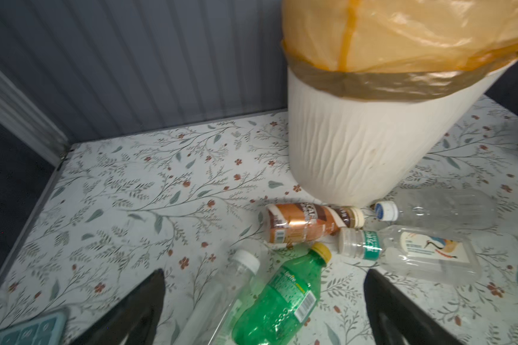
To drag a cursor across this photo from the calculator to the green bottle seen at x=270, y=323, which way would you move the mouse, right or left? right
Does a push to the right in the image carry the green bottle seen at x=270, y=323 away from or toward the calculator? away from
